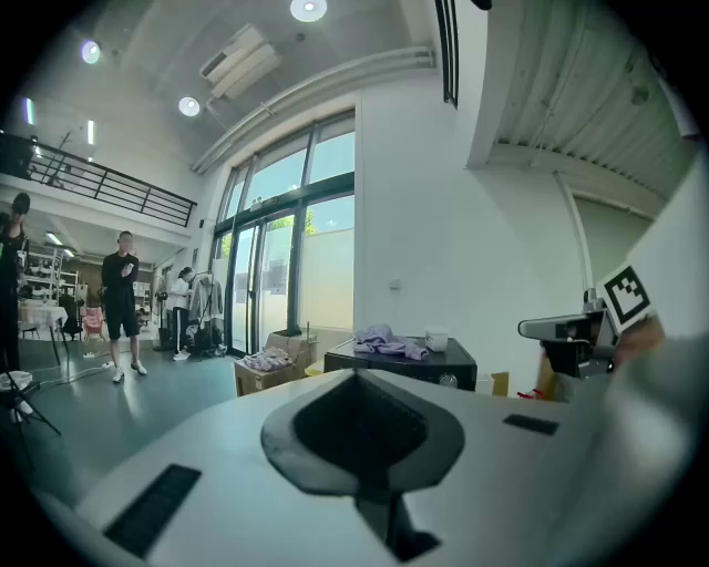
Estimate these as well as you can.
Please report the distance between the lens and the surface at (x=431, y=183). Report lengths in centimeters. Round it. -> 134 cm
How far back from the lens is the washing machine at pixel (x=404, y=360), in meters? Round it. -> 0.56 m
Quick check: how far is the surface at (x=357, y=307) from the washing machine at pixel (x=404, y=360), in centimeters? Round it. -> 96 cm
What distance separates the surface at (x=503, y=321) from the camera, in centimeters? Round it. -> 106 cm
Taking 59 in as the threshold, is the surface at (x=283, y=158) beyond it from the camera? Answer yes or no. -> yes
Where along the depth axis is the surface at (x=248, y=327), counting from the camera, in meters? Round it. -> 2.47 m
